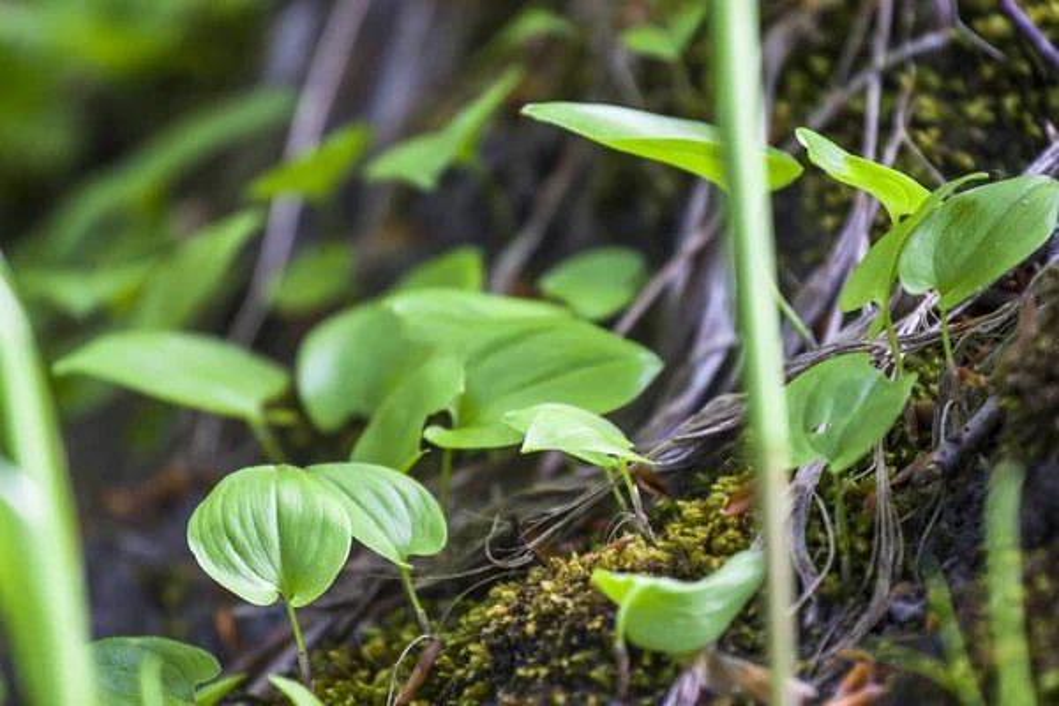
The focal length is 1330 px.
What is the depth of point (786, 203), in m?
0.558
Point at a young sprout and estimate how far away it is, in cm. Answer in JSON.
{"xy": [842, 420], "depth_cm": 36.9}
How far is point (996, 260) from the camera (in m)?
0.388
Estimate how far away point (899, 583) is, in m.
0.377
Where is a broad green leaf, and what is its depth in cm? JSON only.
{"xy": [657, 138], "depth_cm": 40.4}
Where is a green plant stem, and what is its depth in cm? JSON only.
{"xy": [300, 648], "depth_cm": 40.8}
